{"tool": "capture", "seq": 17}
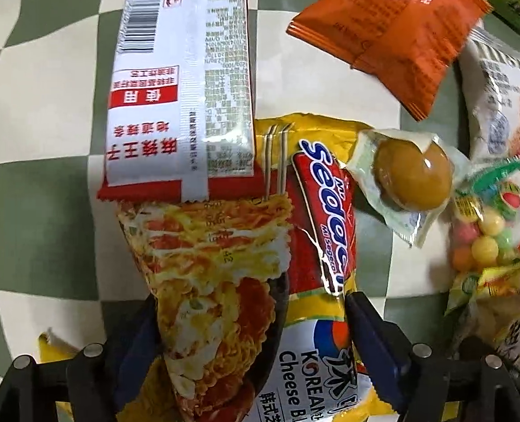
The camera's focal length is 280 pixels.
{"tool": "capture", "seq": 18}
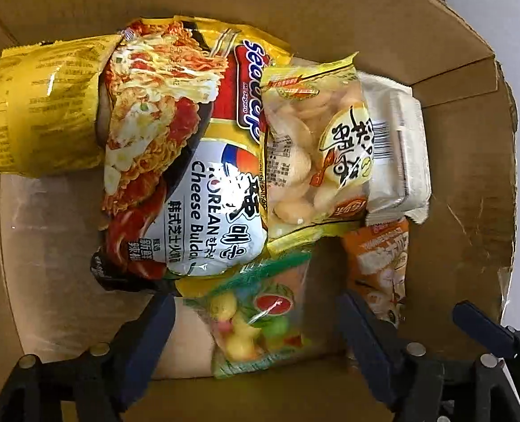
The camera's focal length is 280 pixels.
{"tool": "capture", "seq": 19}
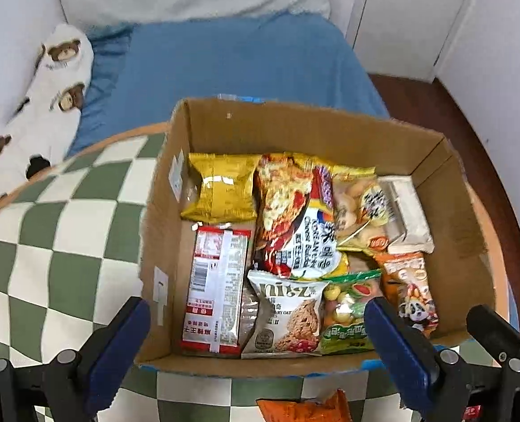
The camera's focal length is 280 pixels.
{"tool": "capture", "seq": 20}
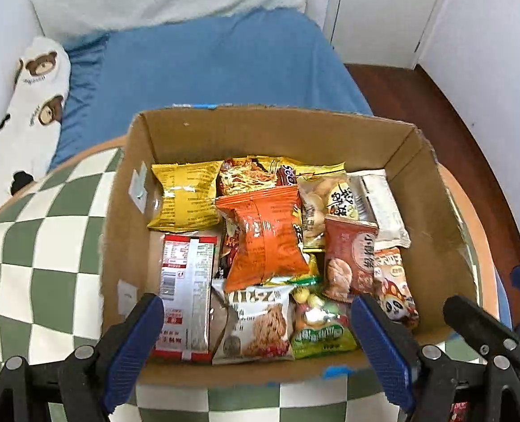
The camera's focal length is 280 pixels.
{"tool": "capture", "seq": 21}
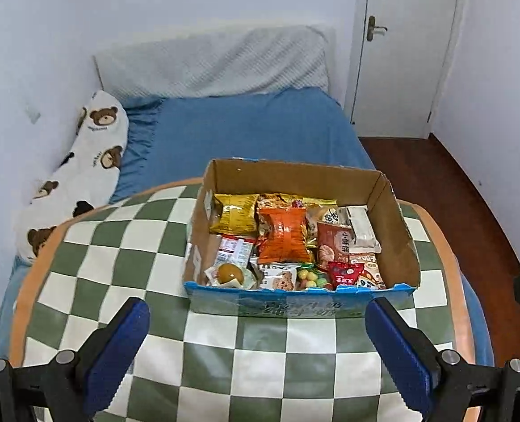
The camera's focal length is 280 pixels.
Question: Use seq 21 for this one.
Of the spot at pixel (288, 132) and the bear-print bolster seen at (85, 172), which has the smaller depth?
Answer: the bear-print bolster seen at (85, 172)

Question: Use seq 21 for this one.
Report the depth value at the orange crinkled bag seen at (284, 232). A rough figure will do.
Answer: roughly 17 in

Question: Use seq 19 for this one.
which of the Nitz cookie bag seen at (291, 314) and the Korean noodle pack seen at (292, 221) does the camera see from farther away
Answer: the Korean noodle pack

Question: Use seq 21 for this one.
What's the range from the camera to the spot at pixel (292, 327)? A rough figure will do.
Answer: roughly 16 in

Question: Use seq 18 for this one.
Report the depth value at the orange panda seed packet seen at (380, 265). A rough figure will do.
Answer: roughly 7 in

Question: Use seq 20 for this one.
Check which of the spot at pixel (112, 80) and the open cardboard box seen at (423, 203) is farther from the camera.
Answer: the spot at pixel (112, 80)

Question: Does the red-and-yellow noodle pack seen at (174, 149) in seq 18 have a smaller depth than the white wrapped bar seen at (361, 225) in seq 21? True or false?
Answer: true

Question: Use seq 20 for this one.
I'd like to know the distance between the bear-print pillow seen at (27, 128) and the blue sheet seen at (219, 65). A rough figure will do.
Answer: roughly 32 in

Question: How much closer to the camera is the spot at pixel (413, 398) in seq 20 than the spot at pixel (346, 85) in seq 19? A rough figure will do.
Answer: 35 in

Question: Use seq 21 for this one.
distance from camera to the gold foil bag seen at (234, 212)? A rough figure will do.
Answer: roughly 19 in

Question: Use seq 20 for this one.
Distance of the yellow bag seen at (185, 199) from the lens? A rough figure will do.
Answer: roughly 11 in

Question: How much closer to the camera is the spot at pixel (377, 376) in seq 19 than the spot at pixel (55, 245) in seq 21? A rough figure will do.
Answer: 8 in

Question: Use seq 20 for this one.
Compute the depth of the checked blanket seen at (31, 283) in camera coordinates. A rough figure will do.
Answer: roughly 10 in

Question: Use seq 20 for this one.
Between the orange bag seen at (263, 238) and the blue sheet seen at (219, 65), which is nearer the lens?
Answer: the orange bag

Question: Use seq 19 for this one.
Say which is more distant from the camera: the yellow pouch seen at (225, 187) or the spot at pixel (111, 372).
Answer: the yellow pouch seen at (225, 187)

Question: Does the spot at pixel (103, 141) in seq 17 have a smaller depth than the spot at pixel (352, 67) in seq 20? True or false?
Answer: true

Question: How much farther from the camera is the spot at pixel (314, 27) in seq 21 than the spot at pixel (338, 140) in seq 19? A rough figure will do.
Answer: 42 in

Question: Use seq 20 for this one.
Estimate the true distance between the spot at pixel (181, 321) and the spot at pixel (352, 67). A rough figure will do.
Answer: roughly 79 in

